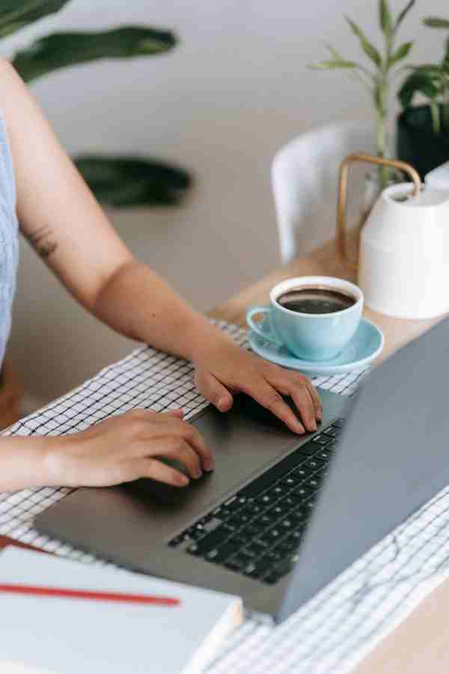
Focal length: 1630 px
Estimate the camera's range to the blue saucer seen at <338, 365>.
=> 1.9 metres from the camera.
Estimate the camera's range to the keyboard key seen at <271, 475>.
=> 1.7 metres from the camera.
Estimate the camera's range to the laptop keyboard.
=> 1.6 metres from the camera.
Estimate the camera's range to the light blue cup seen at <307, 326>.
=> 1.9 metres from the camera.
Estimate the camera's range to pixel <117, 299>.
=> 2.1 metres from the camera.
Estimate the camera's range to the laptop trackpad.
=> 1.7 metres from the camera.
